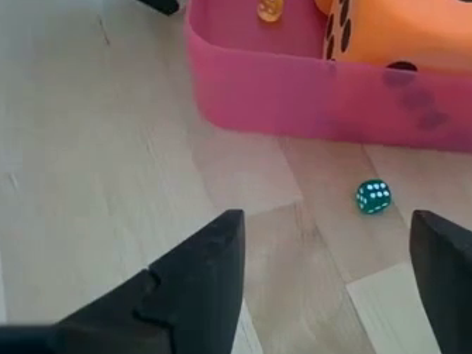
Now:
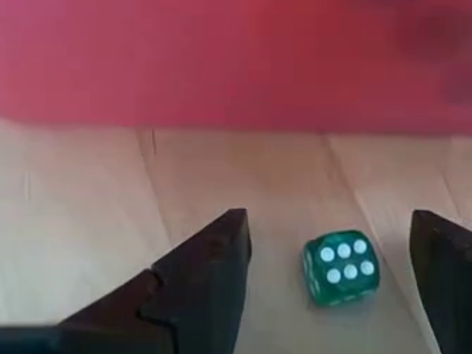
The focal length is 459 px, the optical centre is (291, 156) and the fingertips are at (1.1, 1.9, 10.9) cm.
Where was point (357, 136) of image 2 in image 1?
[376, 146]
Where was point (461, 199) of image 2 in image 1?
[426, 179]
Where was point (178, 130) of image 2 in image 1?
[297, 138]
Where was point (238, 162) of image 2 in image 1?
[324, 155]
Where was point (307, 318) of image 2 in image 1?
[358, 219]
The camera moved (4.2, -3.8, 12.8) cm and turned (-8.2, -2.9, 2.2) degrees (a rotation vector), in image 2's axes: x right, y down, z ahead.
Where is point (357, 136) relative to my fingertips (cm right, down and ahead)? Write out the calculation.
Match in image 1: (376, 146)
Lens distortion: small
Without the rotation = (376, 146) rotated by (8.2, 2.9, -2.2) degrees = (400, 75)
Disparity in y = 75 − 136 = -61 px
Pixels from centre = 75 − 156 = -81 px
Depth = (focal length × move down − pixels from centre × move ahead) / disparity = (459 × (-3.8) − (-81) × 12.8) / (-61) = (-1744.2 − (-1036.8)) / (-61) = -707.4 / (-61) = 11.6 cm
Right of the camera = (x − centre x) × depth / focal length = (357 − 291) × 11.6 / 459 = 1.7 cm
Down from the camera = (y − centre y) × depth / focal length = (136 − 156) × 11.6 / 459 = -0.5 cm
Offset = (right, down, depth) − fingertips = (1.7, -0.5, 11.6) − (1.1, 1.9, 10.9) = (0.6, -2.4, 0.7) cm
Would the fingertips close on that exact spot? no
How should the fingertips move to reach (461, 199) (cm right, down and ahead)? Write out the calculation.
Match in image 1: (426, 179)
Lens distortion: small
Without the rotation = (426, 179) rotated by (8.2, 2.9, -2.2) degrees = (452, 107)
Disparity in y = 107 − 199 = -92 px
Pixels from centre = 107 − 156 = -49 px
Depth = (focal length × move down − pixels from centre × move ahead) / disparity = (459 × (-3.8) − (-49) × 12.8) / (-92) = (-1744.2 − (-627.2)) / (-92) = -1117 / (-92) = 12.1 cm
Right of the camera = (x − centre x) × depth / focal length = (461 − 291) × 12.1 / 459 = 4.5 cm
Down from the camera = (y − centre y) × depth / focal length = (199 − 156) × 12.1 / 459 = 1.1 cm
Offset = (right, down, depth) − fingertips = (4.5, 1.1, 12.1) − (1.1, 1.9, 10.9) = (3.4, -0.8, 1.2) cm
Would the fingertips close on that exact spot? maybe
